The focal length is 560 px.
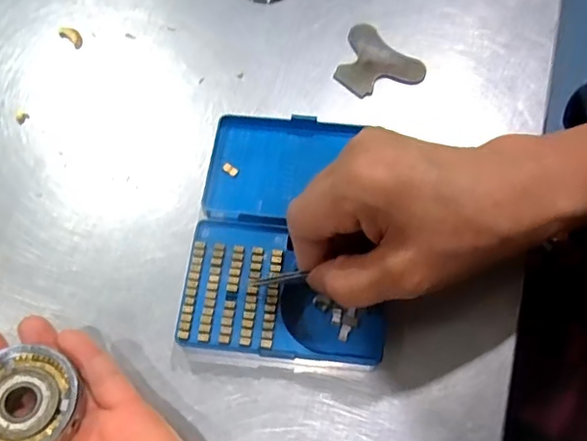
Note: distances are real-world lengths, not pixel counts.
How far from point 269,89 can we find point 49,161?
0.14 m

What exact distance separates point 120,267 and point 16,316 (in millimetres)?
59

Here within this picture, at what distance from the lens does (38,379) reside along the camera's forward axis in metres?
0.25

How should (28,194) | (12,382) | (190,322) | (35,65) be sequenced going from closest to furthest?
(12,382) → (190,322) → (28,194) → (35,65)

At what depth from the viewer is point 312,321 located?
299mm

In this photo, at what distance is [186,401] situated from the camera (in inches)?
11.18

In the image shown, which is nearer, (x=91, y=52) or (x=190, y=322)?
(x=190, y=322)

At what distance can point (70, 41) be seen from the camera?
38.2cm

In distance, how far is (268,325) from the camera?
0.911 ft

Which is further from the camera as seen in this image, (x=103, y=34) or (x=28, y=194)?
(x=103, y=34)

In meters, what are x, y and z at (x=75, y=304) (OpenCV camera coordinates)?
(-0.119, 0.046, 0.303)

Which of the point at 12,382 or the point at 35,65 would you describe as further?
the point at 35,65

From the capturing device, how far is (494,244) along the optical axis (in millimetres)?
228

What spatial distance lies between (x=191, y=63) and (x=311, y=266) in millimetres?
187

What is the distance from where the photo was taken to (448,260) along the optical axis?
229 mm

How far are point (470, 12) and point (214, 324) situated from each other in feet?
0.93

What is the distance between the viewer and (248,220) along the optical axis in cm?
30.9

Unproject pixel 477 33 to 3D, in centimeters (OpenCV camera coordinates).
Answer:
(12.9, -13.1, 39.0)

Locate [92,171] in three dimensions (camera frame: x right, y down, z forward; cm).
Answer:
(-12.2, -3.0, 33.8)

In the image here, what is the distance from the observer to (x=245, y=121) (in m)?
0.35

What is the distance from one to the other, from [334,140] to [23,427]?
0.734ft

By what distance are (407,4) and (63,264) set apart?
0.29m

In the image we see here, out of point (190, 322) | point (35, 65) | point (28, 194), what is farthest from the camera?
point (35, 65)
